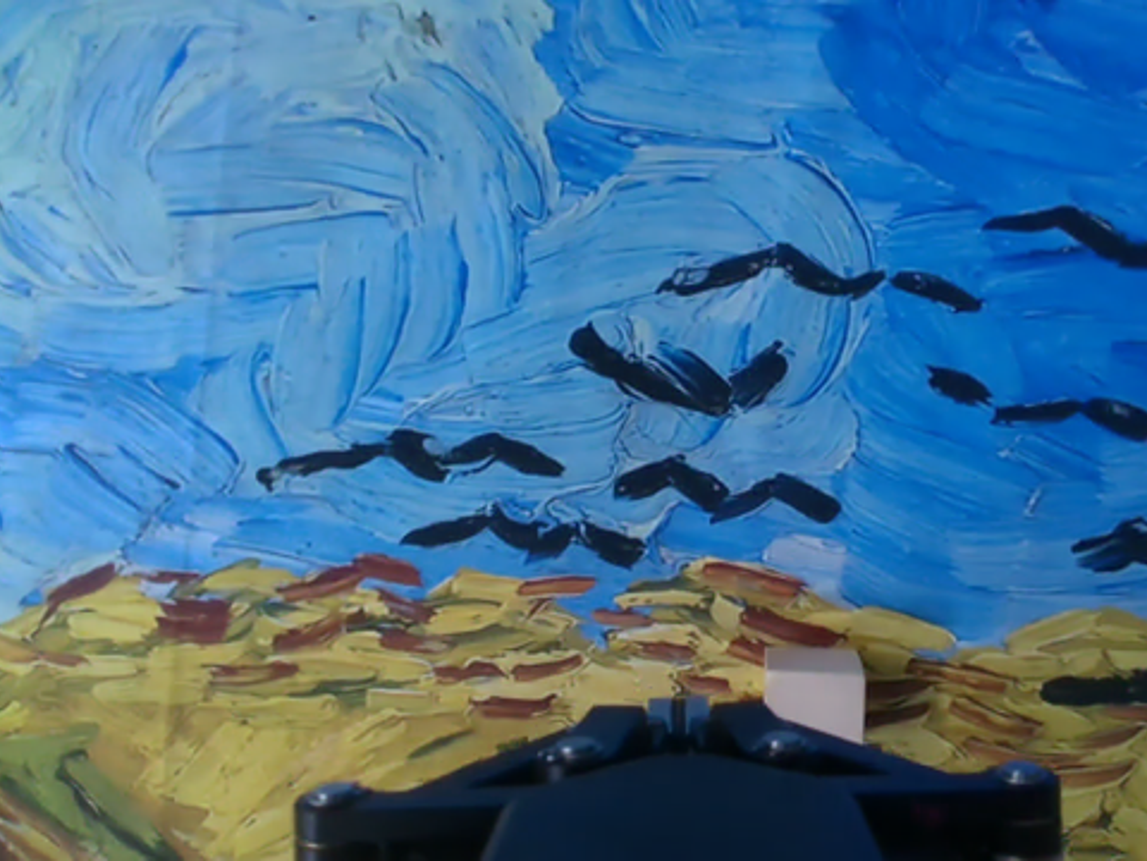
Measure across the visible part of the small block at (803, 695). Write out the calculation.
Real span: about 2.9 cm
Edges: (765, 695), (863, 695)
Span in the image = 863 - 765 = 98 px
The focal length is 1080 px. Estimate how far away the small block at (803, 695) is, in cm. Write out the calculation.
Distance = focal length * real span / span in the image = 1080 * 2.9 / 98 = 32.0 cm
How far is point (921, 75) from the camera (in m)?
0.343
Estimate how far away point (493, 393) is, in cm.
35.5
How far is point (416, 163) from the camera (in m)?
0.354
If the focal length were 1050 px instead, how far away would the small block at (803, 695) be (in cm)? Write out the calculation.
Distance = focal length * real span / span in the image = 1050 * 2.9 / 98 = 31.1 cm
